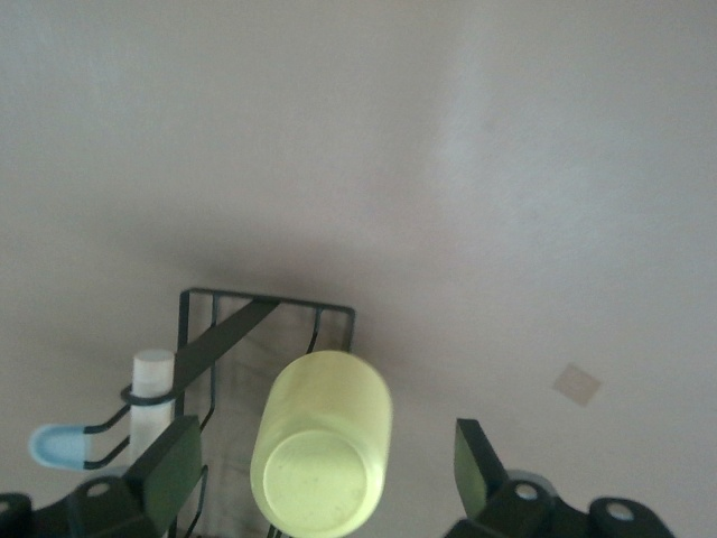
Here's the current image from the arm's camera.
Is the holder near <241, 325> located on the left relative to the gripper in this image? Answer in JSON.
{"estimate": true}
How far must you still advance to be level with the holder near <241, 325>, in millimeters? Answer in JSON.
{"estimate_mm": 119}
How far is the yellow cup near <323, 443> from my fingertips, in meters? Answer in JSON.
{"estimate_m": 0.029}
